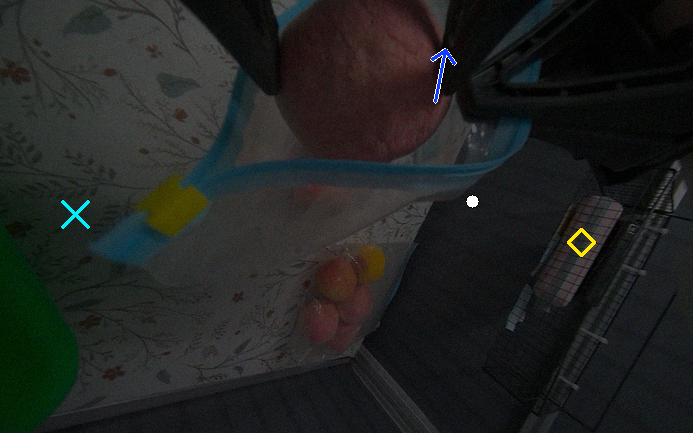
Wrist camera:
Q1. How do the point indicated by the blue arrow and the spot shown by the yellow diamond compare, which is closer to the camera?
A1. The point indicated by the blue arrow.

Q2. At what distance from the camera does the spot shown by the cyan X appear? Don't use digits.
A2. Twenty-two centimetres.

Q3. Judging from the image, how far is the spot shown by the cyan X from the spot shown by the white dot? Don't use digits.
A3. Sixty-nine centimetres.

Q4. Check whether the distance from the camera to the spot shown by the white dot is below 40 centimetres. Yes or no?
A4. No.

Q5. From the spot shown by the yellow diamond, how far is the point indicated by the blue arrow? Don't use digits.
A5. Forty-two centimetres.

